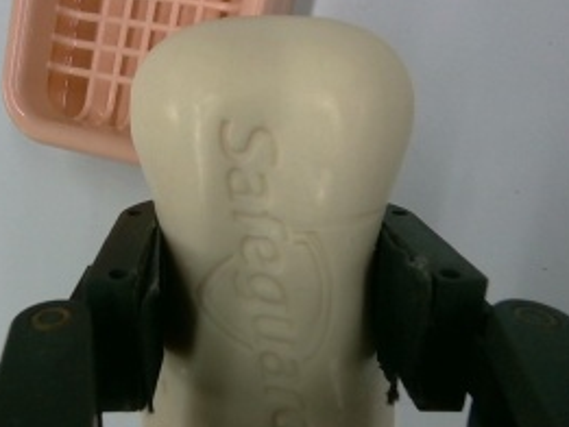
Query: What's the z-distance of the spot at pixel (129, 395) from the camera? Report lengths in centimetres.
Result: About 7.4 centimetres from the camera.
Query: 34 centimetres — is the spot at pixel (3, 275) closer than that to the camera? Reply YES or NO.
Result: YES.
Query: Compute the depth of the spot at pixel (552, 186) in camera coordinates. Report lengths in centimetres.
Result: Somewhere near 16.2 centimetres.
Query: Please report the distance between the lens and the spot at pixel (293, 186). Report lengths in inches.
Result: I'd say 3.1 inches.
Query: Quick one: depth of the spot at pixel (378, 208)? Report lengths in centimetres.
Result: I'd estimate 8.8 centimetres.
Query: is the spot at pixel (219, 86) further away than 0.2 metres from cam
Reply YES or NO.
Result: NO.
